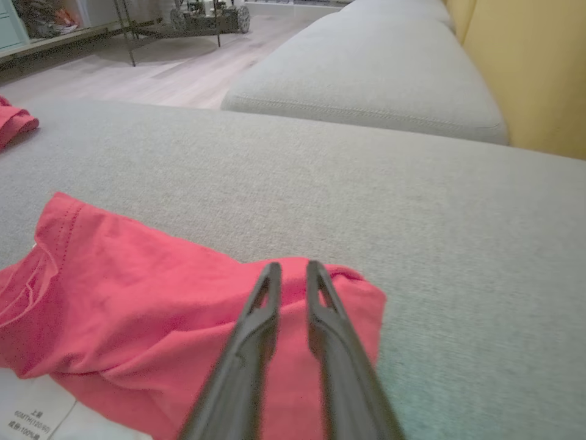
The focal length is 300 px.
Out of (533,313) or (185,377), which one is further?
(533,313)

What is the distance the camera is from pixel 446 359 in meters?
0.163

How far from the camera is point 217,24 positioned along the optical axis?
7.248ft

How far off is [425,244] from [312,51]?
646 millimetres

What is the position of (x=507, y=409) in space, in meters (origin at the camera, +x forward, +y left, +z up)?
(0.146, -0.105, -0.093)

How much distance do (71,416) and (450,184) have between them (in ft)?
1.035

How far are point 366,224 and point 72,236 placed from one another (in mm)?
192

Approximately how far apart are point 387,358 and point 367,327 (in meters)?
0.041

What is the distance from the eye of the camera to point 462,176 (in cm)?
29.2

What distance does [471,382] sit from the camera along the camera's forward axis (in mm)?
155

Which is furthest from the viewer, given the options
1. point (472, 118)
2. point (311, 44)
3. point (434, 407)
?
point (311, 44)

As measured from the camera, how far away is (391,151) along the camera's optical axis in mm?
330

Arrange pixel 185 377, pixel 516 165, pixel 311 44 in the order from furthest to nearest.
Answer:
pixel 311 44 → pixel 516 165 → pixel 185 377

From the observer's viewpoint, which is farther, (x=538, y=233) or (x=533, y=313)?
(x=538, y=233)

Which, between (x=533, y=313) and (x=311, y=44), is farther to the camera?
(x=311, y=44)

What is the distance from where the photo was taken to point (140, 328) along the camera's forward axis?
0.410 feet

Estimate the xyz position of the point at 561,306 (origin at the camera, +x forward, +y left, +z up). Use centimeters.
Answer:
(18.5, -16.6, -5.4)

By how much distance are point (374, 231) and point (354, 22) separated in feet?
3.386

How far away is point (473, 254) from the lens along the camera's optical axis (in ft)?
0.705

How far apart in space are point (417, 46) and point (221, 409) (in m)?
0.923

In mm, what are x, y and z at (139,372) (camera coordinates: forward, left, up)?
(118, 61, -60)

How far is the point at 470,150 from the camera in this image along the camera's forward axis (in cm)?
33.2

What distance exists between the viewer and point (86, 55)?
1997mm
